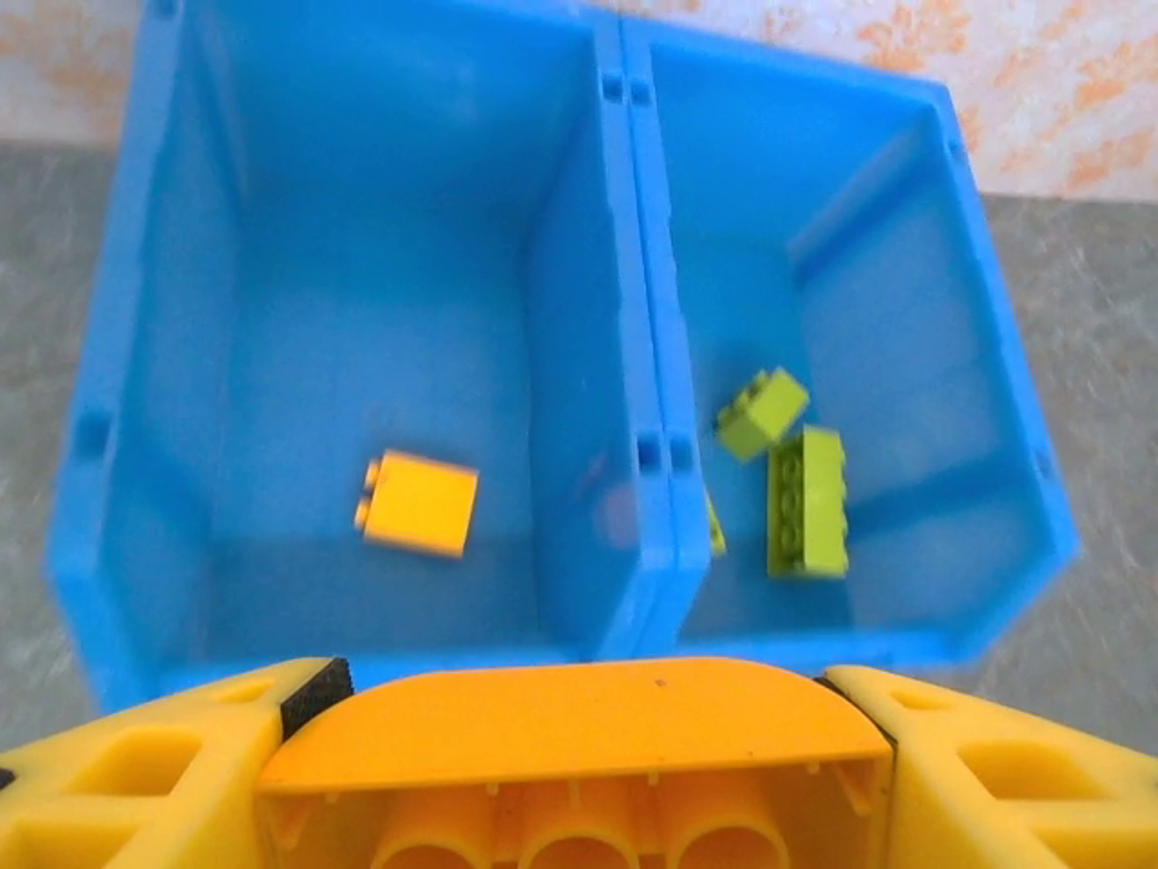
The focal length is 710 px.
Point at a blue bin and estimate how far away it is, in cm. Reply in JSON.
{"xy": [634, 362], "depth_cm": 21.6}
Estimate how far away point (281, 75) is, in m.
0.262
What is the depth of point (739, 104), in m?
0.293
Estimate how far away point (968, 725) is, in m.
0.073
